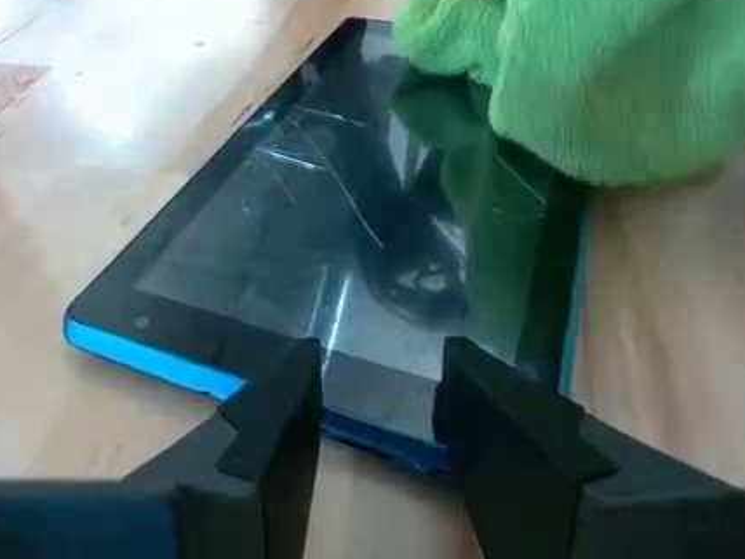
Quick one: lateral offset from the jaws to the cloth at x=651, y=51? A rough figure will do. Right: 7 centimetres
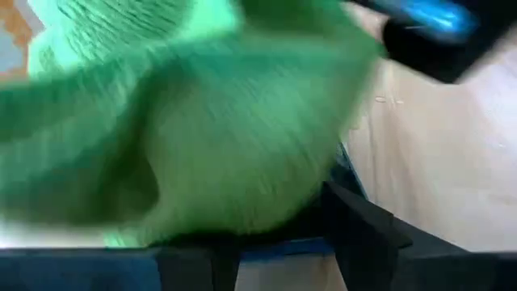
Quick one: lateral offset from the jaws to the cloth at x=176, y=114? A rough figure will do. Left: 3 centimetres
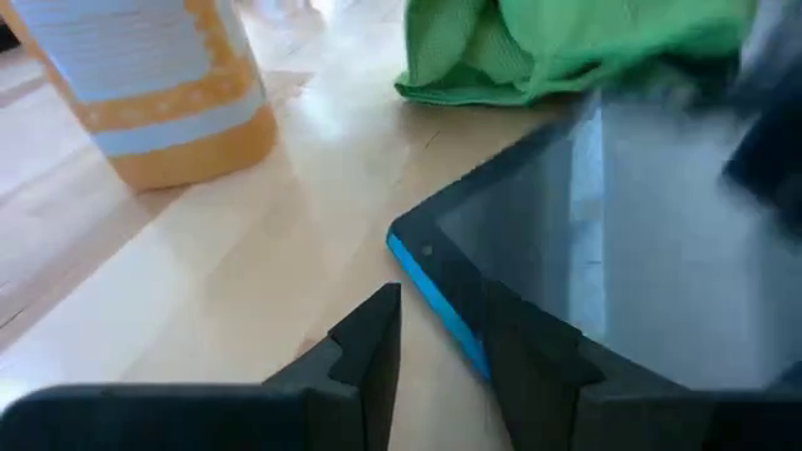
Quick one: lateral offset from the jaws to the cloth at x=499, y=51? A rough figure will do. Right: 3 centimetres
